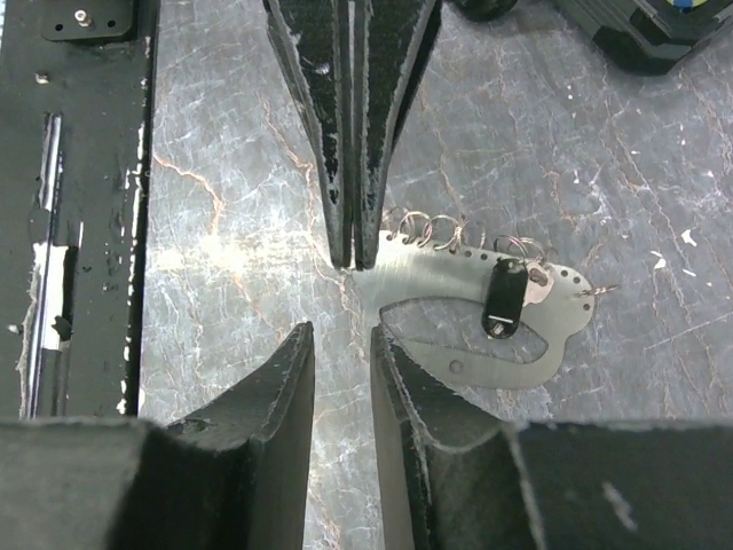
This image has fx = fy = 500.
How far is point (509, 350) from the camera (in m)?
0.300
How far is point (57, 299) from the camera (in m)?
0.325
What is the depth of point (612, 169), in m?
0.319
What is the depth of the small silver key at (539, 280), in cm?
30.8
